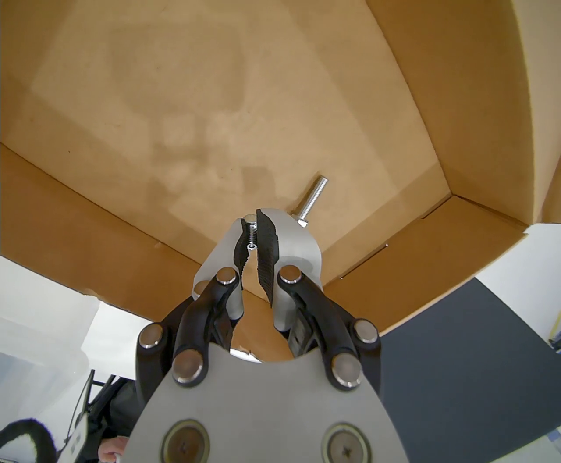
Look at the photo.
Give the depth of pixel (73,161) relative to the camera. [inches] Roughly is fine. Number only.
5
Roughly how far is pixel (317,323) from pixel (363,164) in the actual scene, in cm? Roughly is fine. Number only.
13
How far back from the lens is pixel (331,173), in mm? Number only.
155
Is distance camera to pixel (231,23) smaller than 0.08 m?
no
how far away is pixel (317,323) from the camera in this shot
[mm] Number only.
70
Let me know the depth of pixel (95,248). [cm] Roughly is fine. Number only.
12
